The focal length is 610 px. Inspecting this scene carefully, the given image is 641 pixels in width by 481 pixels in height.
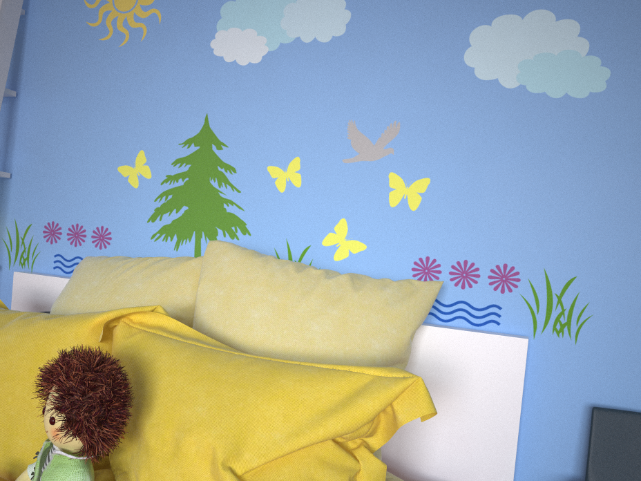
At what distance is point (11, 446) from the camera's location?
1.12 metres

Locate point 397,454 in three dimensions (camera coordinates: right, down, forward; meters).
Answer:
(0.19, 0.53, 1.51)

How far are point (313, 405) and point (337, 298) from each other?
39 centimetres

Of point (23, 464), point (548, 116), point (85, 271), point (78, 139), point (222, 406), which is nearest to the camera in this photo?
point (222, 406)

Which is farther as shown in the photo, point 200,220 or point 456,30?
point 200,220

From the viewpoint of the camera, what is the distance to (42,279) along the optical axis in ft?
6.18

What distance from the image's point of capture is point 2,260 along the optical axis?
2047mm

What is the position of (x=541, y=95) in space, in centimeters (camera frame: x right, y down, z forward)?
(54, -35, 152)

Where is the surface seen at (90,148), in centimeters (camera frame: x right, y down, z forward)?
(-73, -29, 195)

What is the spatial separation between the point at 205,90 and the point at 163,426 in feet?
3.63

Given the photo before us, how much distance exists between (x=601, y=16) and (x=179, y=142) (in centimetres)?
117

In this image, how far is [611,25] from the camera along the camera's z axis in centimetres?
147

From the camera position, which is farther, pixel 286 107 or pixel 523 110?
pixel 286 107

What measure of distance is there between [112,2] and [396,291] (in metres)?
1.30

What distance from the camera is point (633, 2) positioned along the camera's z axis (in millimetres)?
1461

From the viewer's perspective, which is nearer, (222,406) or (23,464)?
(222,406)

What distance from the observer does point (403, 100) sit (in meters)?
1.63

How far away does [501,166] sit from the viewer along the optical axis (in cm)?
154

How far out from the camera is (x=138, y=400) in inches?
42.0

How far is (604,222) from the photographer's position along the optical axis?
4.78 ft

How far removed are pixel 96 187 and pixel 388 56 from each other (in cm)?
99

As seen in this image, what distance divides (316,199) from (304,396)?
2.55 feet

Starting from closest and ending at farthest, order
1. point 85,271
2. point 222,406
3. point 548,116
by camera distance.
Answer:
1. point 222,406
2. point 548,116
3. point 85,271
